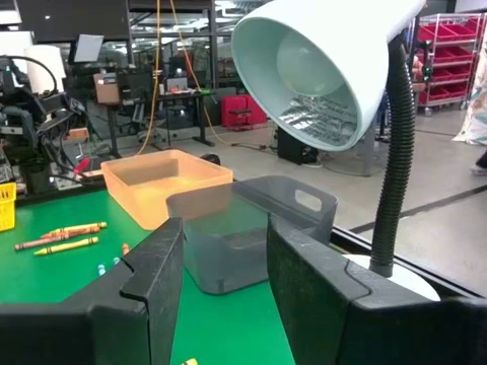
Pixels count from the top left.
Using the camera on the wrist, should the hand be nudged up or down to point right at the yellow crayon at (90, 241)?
down
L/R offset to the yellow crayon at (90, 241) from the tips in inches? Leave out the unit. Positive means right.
-7.0
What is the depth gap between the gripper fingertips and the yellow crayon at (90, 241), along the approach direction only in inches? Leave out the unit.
13.3
